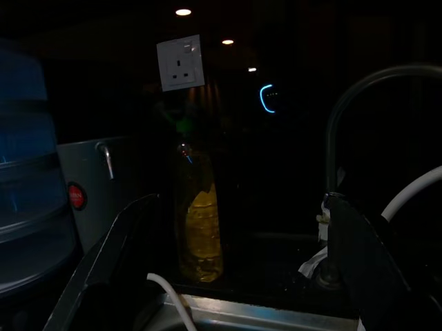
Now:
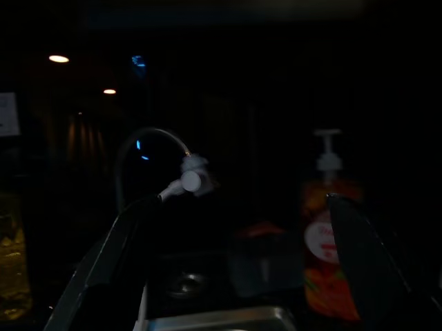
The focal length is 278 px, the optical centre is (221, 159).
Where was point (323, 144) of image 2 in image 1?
out of view
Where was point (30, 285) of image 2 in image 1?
[221, 250]
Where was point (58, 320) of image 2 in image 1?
on the gripper
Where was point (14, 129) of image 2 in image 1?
[201, 78]
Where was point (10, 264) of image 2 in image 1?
[203, 226]
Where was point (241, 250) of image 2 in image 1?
out of view
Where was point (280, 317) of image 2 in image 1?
out of view
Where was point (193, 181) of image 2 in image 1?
out of view
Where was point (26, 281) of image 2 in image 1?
[218, 245]
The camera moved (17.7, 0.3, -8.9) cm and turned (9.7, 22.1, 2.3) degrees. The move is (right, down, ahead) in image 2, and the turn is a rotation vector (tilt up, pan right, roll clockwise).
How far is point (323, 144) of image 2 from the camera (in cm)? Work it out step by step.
Same point in image 1: out of view, so can't triangulate
Depth: about 38.4 cm
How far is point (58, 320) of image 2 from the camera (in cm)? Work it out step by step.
Same point in image 1: it moves with the camera, so can't triangulate
Depth: about 5.9 cm
